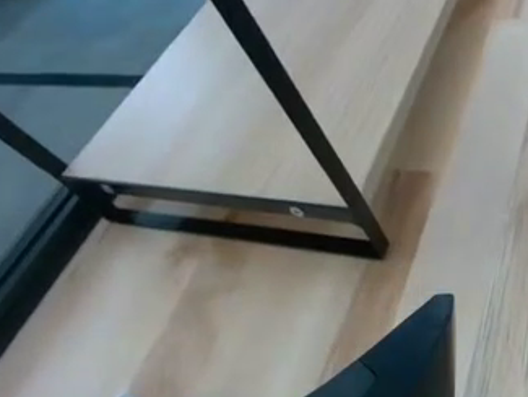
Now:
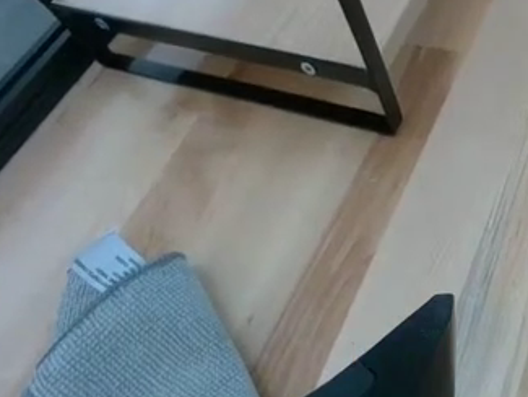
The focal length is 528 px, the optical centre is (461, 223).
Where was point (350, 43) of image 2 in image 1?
[329, 187]
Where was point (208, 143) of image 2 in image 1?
[210, 286]
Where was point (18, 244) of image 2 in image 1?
out of view
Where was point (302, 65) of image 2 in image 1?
[291, 209]
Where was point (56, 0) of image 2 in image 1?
[65, 173]
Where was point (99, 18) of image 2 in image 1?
[105, 185]
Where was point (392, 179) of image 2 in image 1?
[384, 302]
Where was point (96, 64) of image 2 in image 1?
[103, 220]
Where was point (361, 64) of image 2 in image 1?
[343, 204]
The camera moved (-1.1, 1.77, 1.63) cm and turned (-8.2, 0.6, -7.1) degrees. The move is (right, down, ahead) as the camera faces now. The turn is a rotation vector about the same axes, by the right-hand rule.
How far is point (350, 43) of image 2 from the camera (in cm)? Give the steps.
Match in image 1: (329, 187)
Lens distortion: small
With the camera's turn undone = (329, 187) rotated by (8.2, -0.6, 7.1) degrees = (330, 93)
Shift in y = 93 - 43 = 50 px
Pixels from centre = 93 - 223 = -130 px
Depth = (focal length * move down - pixels from centre * move ahead) / shift = (528 * 1.77 - (-130) * 1.63) / 50 = (934.56 - (-211.9)) / 50 = 1146.46 / 50 = 22.9 cm
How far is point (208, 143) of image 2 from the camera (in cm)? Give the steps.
Match in image 1: (210, 286)
Lens distortion: small
With the camera's turn undone = (210, 286) rotated by (8.2, -0.6, 7.1) degrees = (203, 179)
Shift in y = 179 - 143 = 36 px
Pixels from centre = 179 - 223 = -44 px
Depth = (focal length * move down - pixels from centre * move ahead) / shift = (528 * 1.77 - (-44) * 1.63) / 36 = (934.56 - (-71.72)) / 36 = 1006.28 / 36 = 28.0 cm
